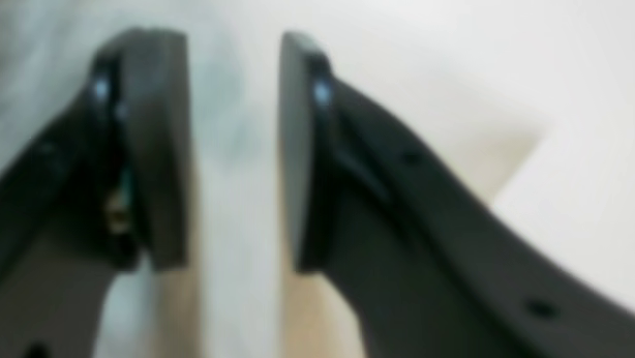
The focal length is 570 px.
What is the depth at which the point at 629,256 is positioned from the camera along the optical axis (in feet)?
0.685

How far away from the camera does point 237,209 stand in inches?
6.81

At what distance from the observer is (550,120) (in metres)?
0.205

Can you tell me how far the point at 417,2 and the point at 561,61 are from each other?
53mm

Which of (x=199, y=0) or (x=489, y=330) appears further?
(x=199, y=0)

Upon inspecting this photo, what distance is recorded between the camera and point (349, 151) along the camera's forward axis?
88mm

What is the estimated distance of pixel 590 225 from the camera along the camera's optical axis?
0.679 ft

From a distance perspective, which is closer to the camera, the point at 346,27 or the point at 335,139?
the point at 335,139

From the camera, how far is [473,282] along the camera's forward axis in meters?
0.065

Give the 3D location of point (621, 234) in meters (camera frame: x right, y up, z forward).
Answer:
(0.099, -0.017, 0.209)

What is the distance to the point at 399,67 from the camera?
19.7cm

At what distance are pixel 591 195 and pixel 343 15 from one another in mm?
102

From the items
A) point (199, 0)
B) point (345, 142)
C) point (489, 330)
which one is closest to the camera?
point (489, 330)

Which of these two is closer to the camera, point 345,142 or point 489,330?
point 489,330

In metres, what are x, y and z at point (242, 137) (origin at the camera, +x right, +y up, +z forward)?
(-0.024, 0.013, 0.173)

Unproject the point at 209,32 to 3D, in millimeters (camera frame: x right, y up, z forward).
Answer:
(-34, 46, 172)

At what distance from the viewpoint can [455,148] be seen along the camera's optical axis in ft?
0.657

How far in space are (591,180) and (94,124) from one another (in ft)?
0.575

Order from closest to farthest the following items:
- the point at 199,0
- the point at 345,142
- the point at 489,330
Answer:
the point at 489,330 < the point at 345,142 < the point at 199,0

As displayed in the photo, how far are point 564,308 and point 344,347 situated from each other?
0.396 ft

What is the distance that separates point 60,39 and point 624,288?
200 mm

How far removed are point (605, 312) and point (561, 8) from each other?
0.171 metres

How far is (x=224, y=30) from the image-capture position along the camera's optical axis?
17.3 centimetres
